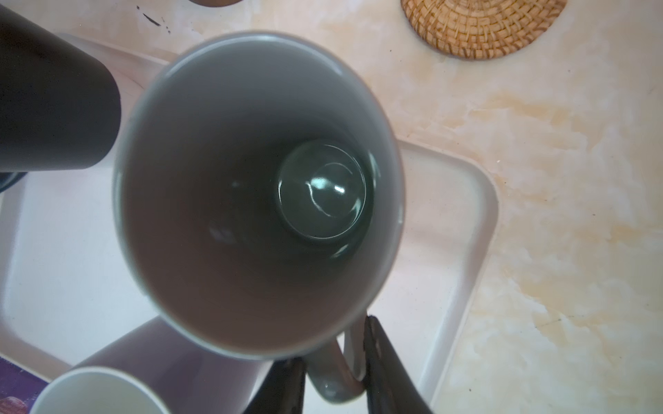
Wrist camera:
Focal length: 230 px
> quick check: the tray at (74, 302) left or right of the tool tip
left
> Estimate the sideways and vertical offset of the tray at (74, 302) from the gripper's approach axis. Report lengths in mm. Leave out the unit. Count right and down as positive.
[-229, 84]
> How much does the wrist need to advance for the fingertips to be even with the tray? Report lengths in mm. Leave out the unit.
86
